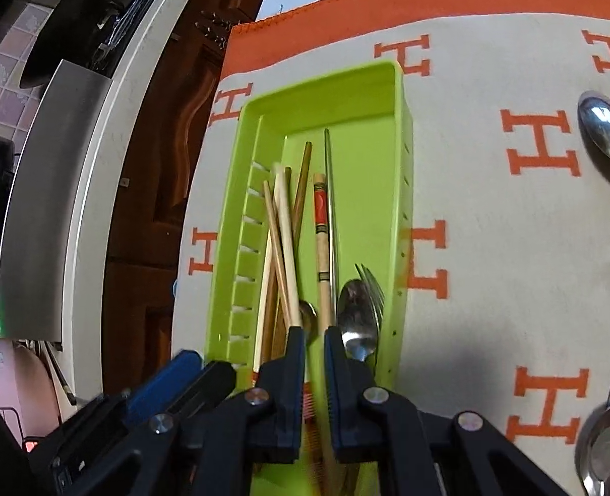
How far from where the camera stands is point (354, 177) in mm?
198

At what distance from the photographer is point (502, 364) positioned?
5.14 inches

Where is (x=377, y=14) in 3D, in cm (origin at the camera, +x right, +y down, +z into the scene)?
(6.3, -20.7, 21.0)

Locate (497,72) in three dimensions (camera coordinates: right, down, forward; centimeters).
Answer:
(12.7, -11.8, 15.1)

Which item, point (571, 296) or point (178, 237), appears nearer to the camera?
point (571, 296)

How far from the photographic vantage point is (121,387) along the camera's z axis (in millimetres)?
308

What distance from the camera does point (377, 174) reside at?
0.621 feet

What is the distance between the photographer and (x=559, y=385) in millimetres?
109

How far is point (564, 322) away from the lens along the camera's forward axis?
115mm

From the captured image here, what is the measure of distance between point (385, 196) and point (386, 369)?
0.336ft

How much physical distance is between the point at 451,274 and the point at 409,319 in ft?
0.115

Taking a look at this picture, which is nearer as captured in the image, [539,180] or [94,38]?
[539,180]

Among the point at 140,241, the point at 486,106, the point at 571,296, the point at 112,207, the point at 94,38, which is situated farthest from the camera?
the point at 94,38

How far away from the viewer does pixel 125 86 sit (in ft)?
0.953

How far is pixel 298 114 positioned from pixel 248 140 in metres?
0.041

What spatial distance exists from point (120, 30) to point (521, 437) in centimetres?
76.7

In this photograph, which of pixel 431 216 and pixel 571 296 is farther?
pixel 431 216

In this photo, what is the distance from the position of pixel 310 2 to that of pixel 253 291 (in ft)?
1.051

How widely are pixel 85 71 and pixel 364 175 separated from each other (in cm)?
39.3

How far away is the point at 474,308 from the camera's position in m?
0.146

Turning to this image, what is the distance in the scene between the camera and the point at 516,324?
13.1 cm

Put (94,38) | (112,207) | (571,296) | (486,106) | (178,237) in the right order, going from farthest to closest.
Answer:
(94,38)
(178,237)
(112,207)
(486,106)
(571,296)

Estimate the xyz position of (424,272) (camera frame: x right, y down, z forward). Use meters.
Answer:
(0.068, 0.014, 0.165)
